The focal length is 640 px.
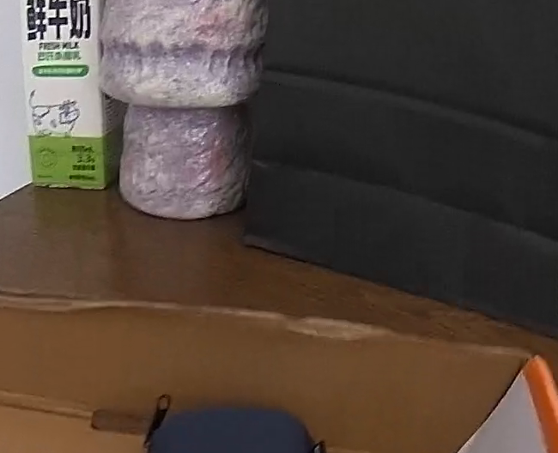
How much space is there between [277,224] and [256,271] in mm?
38

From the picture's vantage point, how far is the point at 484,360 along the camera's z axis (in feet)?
0.819

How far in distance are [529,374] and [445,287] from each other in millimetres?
176

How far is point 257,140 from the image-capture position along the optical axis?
437 millimetres

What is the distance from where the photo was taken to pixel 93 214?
1.646 feet

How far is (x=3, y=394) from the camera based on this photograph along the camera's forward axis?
0.943ft

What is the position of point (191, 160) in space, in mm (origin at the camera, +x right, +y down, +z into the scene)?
(-65, -51, 479)

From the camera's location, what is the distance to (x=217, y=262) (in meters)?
0.444

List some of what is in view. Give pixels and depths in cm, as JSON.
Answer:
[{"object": "box", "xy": [114, 312], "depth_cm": 26.0}]

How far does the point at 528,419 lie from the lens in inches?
8.95

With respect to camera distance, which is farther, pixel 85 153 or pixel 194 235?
pixel 85 153

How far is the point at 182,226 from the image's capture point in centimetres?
48.9

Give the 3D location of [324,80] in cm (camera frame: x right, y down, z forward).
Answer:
(3.0, -9.6, 40.6)

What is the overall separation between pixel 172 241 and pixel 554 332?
0.910 feet

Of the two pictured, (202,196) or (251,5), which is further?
(202,196)

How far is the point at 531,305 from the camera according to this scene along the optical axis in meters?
0.394

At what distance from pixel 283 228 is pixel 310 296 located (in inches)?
2.40

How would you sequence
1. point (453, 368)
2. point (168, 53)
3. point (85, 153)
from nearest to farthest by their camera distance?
point (453, 368) → point (168, 53) → point (85, 153)
